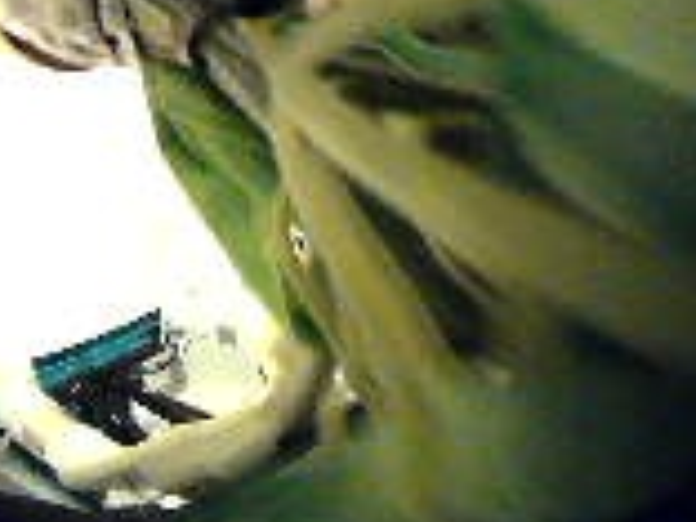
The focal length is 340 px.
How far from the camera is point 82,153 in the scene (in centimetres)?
39.2

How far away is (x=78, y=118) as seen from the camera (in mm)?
359

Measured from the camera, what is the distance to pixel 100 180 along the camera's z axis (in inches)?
17.34

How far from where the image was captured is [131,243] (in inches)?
21.54

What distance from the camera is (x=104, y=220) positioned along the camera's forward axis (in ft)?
1.562

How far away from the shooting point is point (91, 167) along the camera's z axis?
41.6 centimetres

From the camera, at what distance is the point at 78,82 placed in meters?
0.333

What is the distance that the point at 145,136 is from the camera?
1.623ft

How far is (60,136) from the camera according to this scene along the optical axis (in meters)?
0.346
